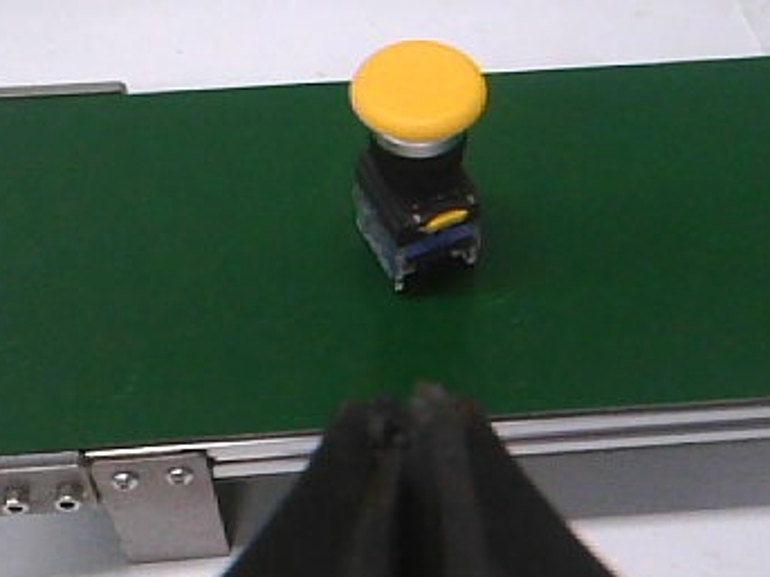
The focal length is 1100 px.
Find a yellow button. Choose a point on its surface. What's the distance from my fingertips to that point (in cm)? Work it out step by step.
Where the fingertips would meet: pixel (399, 537), depth ≈ 11.6 cm
Yellow button: pixel (418, 90), depth ≈ 31.6 cm
Ahead = object depth - fingertip depth = 31.6 - 11.6 = 20.0 cm
Right of the fingertips ≈ 0.5 cm
Down from the fingertips ≈ -7.1 cm
Distance = √(ahead² + right² + down²) = √(20.0² + 0.5² + (-7.1)²) = 21.2 cm
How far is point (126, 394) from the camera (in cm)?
33.3
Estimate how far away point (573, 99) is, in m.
0.421
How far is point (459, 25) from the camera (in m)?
0.549
